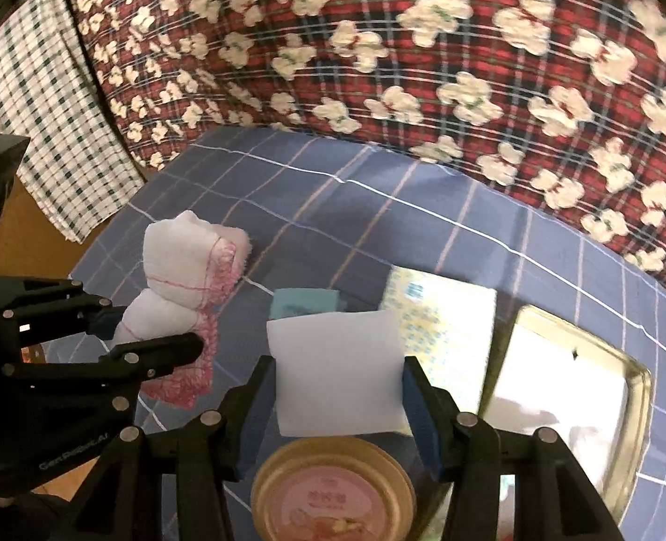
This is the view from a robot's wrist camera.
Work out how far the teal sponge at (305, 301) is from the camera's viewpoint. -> 266 mm or so.
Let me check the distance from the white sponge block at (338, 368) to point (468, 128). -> It comes to 331 mm.
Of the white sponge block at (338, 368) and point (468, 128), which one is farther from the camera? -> Looks like point (468, 128).
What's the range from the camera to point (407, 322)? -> The depth is 203 mm.
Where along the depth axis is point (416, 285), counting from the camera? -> Around 220 mm.
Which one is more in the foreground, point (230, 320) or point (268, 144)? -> That's point (230, 320).
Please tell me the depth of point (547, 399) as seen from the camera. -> Its depth is about 187 mm.
